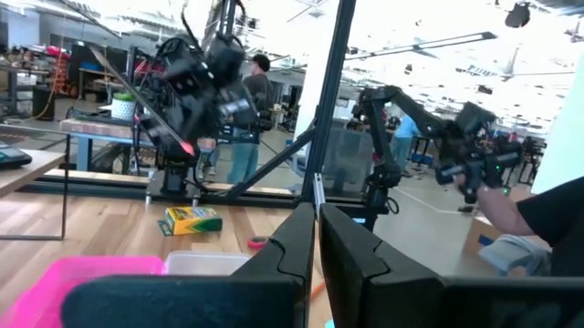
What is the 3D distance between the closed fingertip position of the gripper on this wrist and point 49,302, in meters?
0.390

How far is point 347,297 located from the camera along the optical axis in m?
0.072

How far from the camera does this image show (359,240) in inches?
2.93

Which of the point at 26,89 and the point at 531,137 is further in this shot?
the point at 531,137

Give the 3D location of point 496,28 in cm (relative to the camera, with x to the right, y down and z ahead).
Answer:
(266.8, -181.8, 384.6)

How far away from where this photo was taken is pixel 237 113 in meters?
0.473

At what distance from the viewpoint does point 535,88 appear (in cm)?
398.5

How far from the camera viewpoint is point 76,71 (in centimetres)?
377.8

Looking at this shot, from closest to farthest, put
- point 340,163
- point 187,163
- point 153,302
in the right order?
point 153,302, point 187,163, point 340,163

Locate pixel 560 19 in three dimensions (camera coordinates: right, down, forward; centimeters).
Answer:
(320.8, -177.2, 352.9)

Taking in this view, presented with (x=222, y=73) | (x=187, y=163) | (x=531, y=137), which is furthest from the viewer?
(x=531, y=137)

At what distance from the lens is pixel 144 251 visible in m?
0.483

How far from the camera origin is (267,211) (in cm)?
76.9

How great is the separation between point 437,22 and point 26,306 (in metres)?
4.706

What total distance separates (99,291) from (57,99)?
4.866 m

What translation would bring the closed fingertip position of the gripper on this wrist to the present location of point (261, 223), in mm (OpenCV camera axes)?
(-86, 114, 580)

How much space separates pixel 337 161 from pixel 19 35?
408.0cm

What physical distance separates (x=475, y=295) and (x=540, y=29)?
16.386 feet

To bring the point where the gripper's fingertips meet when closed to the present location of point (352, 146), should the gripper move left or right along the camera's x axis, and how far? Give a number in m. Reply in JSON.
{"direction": "right", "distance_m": 0.534}

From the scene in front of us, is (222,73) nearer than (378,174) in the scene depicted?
Yes

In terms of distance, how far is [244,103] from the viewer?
0.474 meters

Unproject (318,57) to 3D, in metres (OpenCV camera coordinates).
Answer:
(0.335, -1.472, 3.986)

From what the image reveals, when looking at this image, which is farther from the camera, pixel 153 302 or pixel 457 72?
pixel 457 72

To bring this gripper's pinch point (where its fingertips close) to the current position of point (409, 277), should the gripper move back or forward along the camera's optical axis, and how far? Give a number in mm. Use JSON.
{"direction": "back", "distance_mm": 53}

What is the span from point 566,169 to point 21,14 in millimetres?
5752

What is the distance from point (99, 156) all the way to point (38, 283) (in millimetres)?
1590

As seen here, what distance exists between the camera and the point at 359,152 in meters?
2.748
